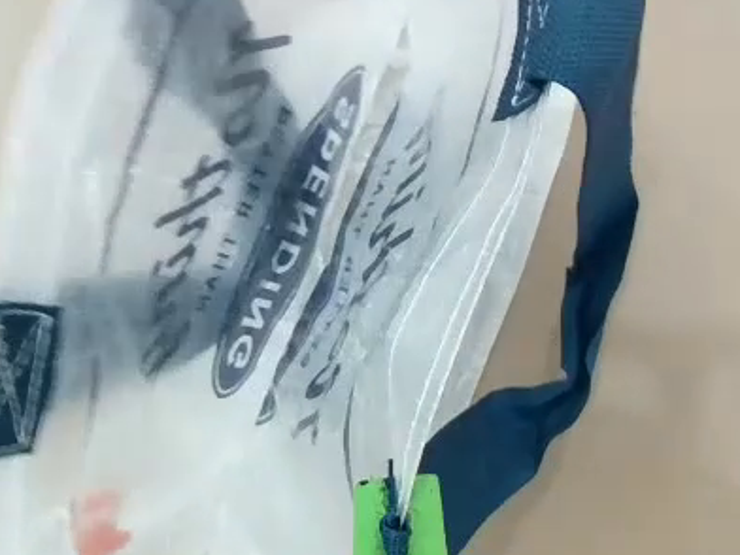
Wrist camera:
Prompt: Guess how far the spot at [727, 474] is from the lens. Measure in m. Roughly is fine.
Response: Somewhere near 0.29 m.

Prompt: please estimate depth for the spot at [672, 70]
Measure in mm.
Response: It's roughly 332 mm from the lens.

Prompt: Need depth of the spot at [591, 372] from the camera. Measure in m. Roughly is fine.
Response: About 0.31 m from the camera.

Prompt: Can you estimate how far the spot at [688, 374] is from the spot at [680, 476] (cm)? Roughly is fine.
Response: About 5 cm, straight-line.

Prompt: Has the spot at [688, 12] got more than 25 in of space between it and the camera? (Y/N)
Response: N

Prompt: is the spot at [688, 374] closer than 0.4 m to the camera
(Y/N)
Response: Y

